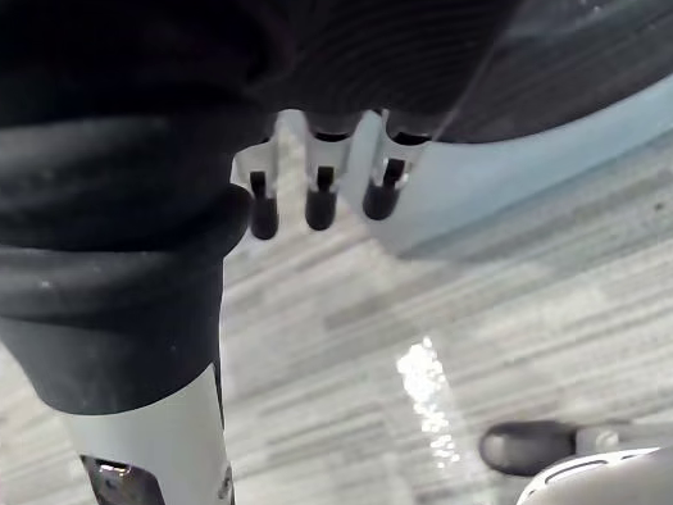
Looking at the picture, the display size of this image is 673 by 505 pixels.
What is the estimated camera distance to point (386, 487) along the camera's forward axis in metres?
0.579

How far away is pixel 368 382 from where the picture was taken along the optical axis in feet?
2.057

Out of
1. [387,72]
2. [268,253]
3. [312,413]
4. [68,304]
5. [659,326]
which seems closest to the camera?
[68,304]

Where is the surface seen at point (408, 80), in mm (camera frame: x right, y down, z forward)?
(15, -35, 82)

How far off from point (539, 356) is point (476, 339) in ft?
0.274

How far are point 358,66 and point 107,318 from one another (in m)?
0.060

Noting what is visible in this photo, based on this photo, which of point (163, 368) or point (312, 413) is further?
point (312, 413)

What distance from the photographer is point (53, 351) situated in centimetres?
6.0

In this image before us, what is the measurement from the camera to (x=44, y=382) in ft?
0.212

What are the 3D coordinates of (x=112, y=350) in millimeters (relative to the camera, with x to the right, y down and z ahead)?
(-37, 16, 62)

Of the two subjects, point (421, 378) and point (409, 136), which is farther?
point (421, 378)

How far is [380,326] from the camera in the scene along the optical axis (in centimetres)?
64.3

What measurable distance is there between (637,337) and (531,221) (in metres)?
0.203

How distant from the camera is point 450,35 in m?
0.072

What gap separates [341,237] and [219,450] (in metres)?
0.627

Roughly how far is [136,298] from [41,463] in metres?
1.125

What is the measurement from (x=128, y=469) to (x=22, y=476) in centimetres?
115.3

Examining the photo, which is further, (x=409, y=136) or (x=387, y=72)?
(x=409, y=136)

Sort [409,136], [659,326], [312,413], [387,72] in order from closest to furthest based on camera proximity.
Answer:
[387,72]
[409,136]
[659,326]
[312,413]

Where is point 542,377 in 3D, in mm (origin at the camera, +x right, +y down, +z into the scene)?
(282, 172, 538)

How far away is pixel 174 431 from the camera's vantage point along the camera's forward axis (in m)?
0.076

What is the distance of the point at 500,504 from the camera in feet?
1.715

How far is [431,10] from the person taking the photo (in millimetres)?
65
